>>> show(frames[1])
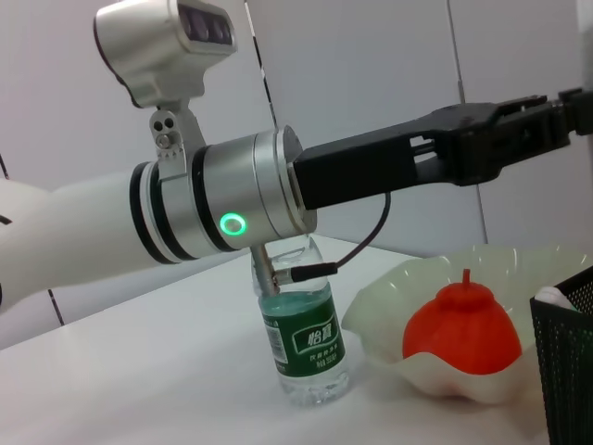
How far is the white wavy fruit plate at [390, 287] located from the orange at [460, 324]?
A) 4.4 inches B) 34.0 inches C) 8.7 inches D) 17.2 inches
A) 4.4 inches
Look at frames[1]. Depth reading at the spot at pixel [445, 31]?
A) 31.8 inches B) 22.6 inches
B) 22.6 inches
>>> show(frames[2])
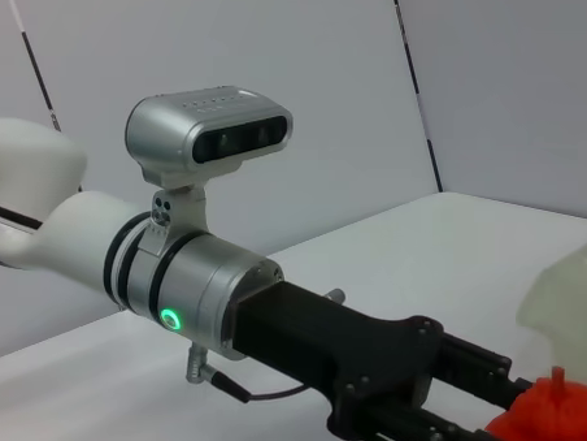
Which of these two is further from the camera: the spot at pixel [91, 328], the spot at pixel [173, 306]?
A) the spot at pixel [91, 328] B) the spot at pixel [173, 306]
A) the spot at pixel [91, 328]
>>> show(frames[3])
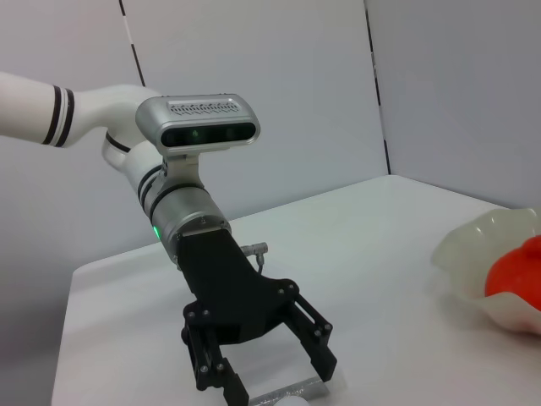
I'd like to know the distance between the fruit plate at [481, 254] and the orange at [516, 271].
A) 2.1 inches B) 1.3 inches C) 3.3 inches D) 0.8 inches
C) 3.3 inches
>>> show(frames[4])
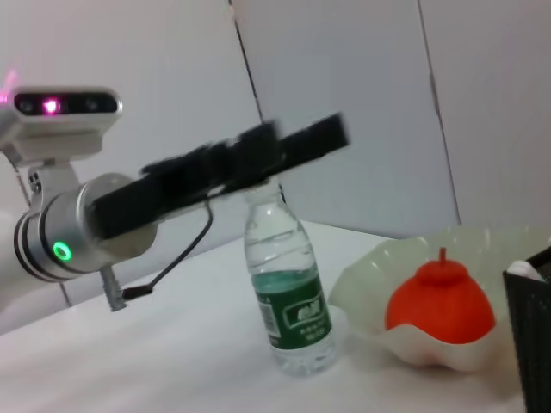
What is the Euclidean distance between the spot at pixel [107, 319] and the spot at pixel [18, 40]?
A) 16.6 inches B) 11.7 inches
A) 16.6 inches
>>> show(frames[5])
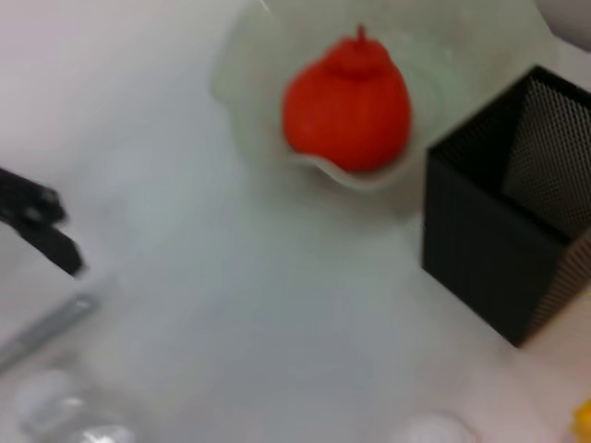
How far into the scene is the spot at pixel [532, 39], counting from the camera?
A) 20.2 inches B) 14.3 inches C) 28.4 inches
B) 14.3 inches
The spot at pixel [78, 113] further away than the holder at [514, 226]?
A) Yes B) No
A) Yes
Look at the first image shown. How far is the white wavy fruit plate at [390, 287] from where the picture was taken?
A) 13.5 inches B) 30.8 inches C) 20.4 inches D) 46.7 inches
C) 20.4 inches
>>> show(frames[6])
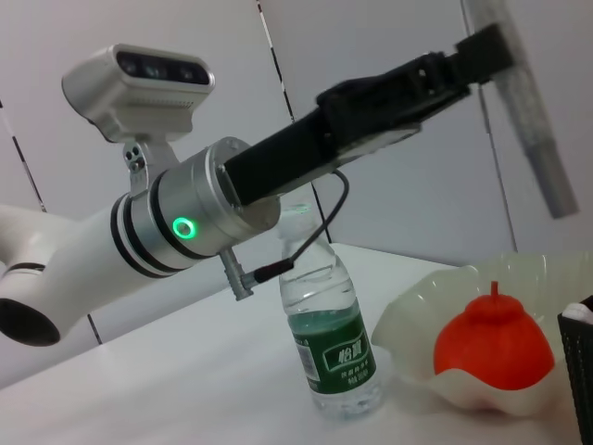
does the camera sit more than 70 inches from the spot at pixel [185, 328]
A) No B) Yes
A) No
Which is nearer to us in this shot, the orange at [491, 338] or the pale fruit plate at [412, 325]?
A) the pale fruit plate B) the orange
B) the orange
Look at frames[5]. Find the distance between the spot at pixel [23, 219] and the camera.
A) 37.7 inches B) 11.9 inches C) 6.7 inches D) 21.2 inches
B) 11.9 inches
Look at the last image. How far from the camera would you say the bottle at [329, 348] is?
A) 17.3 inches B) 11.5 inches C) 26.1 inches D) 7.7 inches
A) 17.3 inches
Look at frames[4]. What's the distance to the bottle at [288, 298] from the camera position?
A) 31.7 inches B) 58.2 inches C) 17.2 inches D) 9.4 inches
C) 17.2 inches
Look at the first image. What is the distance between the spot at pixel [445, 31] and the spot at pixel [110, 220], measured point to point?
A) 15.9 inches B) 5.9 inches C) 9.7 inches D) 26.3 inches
A) 15.9 inches
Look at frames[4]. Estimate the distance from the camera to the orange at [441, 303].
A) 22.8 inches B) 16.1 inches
B) 16.1 inches
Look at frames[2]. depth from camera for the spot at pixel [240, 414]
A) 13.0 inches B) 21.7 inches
B) 21.7 inches
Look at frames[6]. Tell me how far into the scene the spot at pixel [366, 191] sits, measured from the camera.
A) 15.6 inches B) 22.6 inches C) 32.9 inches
C) 32.9 inches
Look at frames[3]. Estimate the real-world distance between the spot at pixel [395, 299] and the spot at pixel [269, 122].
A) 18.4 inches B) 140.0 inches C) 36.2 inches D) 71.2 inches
A) 18.4 inches
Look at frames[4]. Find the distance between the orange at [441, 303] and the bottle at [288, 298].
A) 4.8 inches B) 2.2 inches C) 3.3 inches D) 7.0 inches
A) 4.8 inches
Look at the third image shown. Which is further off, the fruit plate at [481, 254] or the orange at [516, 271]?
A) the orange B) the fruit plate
B) the fruit plate
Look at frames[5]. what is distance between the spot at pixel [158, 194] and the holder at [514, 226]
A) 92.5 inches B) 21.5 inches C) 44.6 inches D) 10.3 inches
D) 10.3 inches
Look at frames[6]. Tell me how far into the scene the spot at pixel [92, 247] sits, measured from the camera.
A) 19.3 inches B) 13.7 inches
B) 13.7 inches
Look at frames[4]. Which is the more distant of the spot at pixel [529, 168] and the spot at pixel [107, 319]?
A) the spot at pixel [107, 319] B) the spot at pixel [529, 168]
A) the spot at pixel [107, 319]
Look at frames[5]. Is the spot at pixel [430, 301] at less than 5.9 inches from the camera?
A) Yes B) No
B) No
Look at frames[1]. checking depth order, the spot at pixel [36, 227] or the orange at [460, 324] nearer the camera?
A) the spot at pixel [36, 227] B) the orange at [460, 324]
A) the spot at pixel [36, 227]
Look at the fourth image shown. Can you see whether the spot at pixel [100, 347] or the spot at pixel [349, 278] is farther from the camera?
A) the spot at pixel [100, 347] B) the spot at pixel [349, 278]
A) the spot at pixel [100, 347]
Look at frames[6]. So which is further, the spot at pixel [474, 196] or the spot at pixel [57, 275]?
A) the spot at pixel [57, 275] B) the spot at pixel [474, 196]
B) the spot at pixel [474, 196]
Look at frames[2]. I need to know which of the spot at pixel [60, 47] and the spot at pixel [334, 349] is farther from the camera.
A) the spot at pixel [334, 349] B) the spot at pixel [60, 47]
B) the spot at pixel [60, 47]
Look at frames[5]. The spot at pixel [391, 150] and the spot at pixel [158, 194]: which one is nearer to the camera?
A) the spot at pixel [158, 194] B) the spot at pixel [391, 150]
B) the spot at pixel [391, 150]
